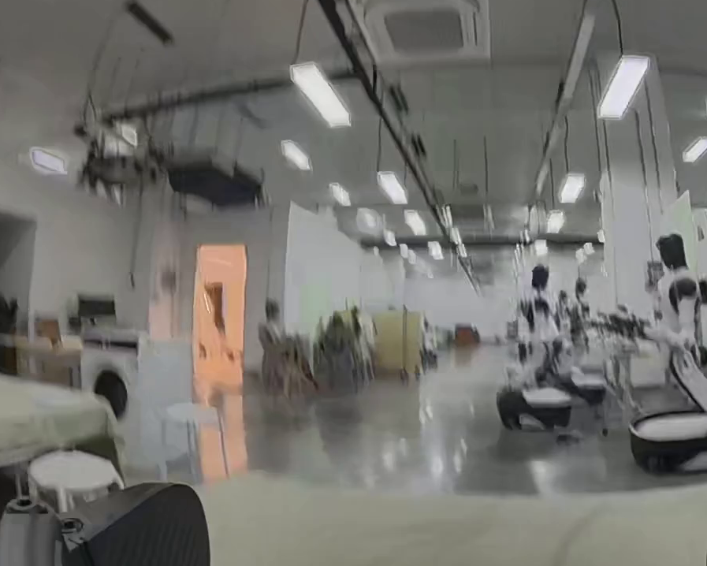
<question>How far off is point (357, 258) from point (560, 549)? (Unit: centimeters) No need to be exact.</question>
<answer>It's about 806 cm.</answer>
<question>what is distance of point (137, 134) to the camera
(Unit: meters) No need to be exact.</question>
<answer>About 7.33 m.</answer>
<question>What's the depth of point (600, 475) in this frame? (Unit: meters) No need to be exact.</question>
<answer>Somewhere near 2.37 m.</answer>
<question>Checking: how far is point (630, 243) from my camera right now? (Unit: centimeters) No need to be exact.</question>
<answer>Approximately 562 cm.</answer>
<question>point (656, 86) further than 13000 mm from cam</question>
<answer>no</answer>
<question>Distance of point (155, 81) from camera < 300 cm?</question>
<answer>no</answer>
